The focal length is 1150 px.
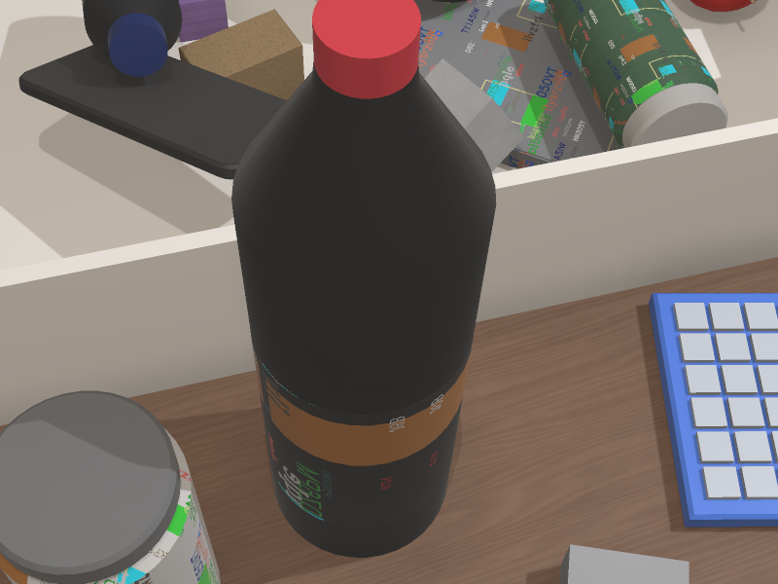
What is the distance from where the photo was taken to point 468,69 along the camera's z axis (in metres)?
0.702

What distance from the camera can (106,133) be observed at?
68.8 centimetres

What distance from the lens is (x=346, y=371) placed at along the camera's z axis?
39.7 cm

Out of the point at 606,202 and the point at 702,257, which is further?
the point at 702,257

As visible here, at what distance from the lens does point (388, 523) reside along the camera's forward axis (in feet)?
1.713

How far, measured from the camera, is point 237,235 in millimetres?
379

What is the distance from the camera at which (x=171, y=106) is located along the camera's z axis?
59.9 cm

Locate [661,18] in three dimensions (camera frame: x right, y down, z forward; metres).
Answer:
(0.152, -0.152, 0.639)

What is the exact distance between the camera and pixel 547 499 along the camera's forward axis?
0.574 meters

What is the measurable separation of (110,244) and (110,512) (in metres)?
0.261

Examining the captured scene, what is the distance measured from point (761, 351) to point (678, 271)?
66 millimetres

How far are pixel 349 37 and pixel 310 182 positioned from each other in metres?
0.050

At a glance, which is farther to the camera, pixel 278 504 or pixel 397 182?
pixel 278 504

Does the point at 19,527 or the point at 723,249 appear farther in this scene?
the point at 723,249

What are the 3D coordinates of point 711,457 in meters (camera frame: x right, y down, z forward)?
(0.160, 0.082, 0.570)

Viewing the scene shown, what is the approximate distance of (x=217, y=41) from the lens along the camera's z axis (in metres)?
0.660

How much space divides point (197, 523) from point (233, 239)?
0.411ft

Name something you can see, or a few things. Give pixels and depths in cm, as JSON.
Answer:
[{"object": "jar", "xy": [639, 68], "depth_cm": 62.0}, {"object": "phone", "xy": [159, 106], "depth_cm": 59.8}]
